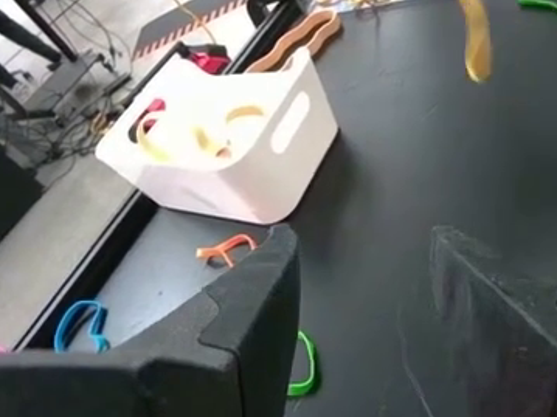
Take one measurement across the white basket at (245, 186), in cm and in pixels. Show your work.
Physical size ≈ 15.8 cm
Opposite edges: (172, 207), (275, 73)
Size in the image = sqrt((275 - 172)^2 + (207 - 73)^2) = 169 px
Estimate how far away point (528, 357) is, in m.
0.06
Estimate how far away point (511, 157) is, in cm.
35.7
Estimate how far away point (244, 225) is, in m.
0.43
